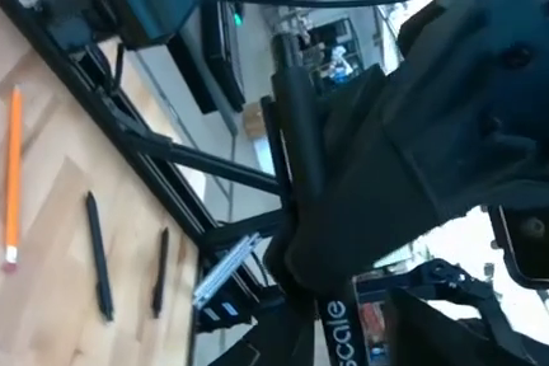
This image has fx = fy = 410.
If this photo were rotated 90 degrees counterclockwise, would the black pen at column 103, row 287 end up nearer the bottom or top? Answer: bottom
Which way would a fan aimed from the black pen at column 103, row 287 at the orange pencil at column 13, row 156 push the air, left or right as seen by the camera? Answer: left
